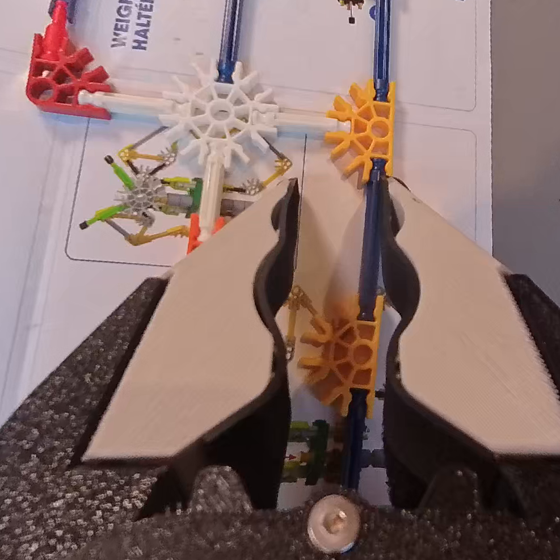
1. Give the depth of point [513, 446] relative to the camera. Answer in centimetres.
The camera is 6 centimetres from point [513, 446].
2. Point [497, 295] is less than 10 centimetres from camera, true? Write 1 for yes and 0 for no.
1
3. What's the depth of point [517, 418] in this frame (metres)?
Maybe 0.07 metres.
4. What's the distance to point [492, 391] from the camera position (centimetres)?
I'd estimate 7 centimetres.
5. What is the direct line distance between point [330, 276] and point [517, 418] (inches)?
It comes to 4 inches.
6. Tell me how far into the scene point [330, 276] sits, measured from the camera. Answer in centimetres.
It's 15 centimetres away.
